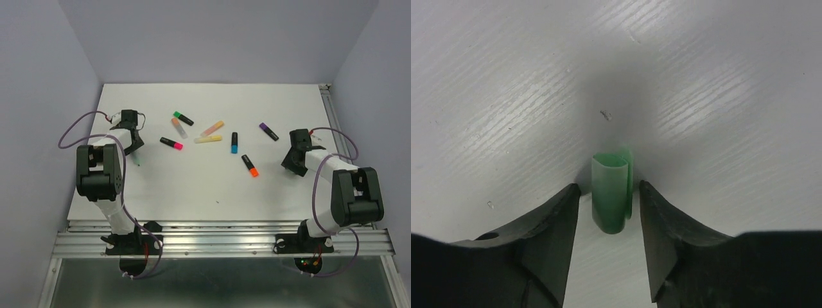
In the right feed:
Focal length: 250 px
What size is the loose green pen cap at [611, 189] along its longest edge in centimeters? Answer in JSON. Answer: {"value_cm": 4.4}
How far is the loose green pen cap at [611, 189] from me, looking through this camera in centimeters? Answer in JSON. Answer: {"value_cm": 13.0}
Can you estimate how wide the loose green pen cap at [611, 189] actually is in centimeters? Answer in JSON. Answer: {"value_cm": 2.3}
